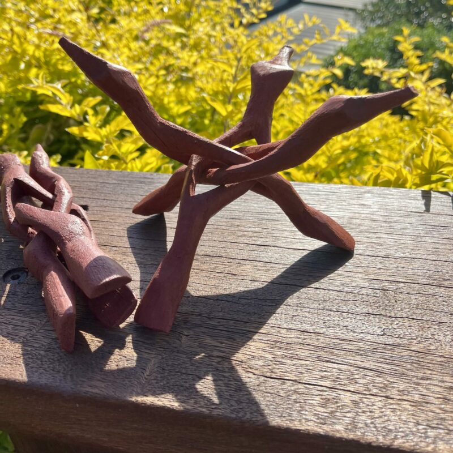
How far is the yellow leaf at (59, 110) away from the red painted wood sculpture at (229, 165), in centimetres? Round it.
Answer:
Roughly 22cm
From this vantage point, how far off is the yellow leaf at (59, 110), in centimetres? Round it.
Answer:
Roughly 51cm
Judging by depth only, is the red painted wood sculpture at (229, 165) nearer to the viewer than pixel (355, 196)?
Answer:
Yes
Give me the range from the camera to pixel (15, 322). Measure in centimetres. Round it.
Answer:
Roughly 33cm
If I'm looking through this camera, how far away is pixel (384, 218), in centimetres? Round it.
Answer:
Roughly 42cm
